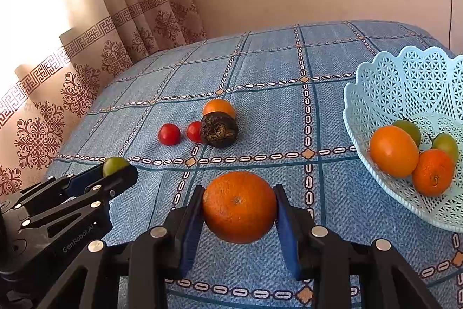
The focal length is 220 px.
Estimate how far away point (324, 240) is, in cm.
7.1
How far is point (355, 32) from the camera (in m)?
0.361
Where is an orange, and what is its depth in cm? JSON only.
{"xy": [237, 202], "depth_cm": 9.8}
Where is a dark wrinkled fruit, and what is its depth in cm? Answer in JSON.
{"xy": [218, 129], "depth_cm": 22.5}
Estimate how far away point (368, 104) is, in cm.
18.7
